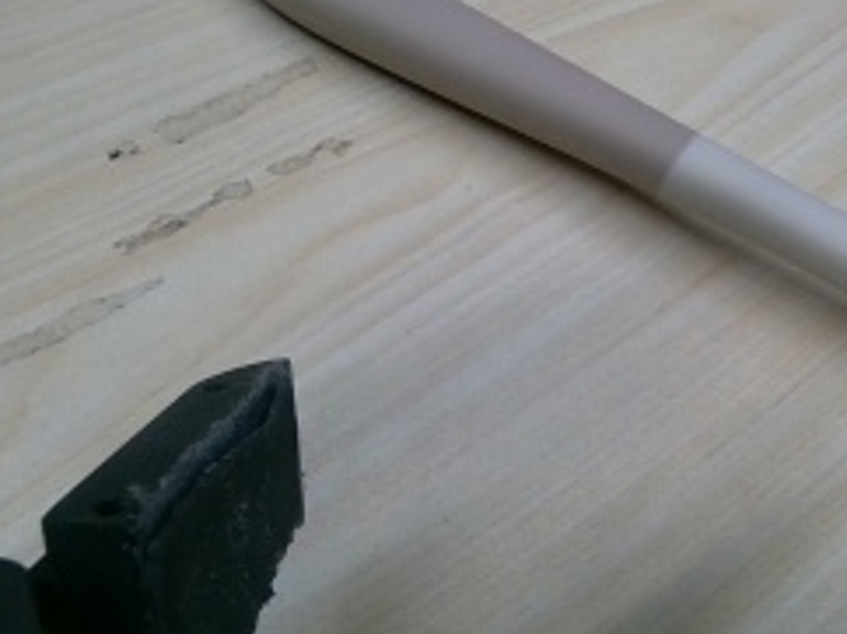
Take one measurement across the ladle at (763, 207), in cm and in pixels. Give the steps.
Physical span ≈ 1.4 cm
Edges: (744, 244), (778, 179)
Apparent span = √((778 − 744)² + (244 − 179)²) = 73 px
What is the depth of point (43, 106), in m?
0.166
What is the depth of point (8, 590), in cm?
6.0
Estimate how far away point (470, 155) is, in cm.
16.7
